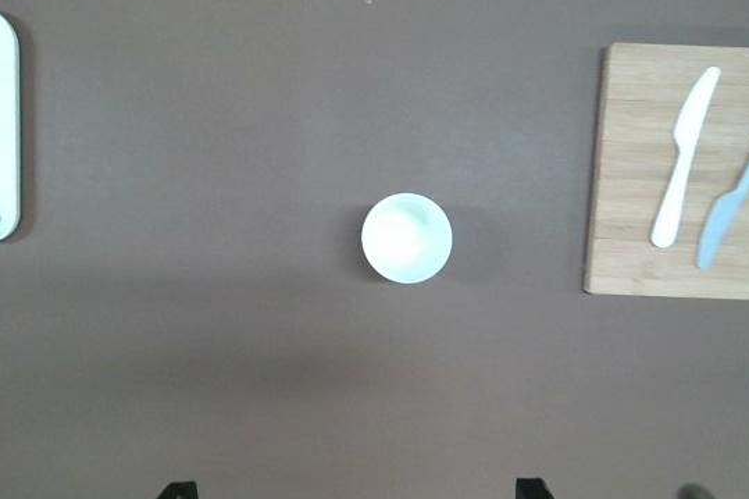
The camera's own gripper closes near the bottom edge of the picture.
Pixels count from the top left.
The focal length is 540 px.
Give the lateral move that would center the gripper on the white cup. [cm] right 2.8
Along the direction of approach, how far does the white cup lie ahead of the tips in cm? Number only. 35.8
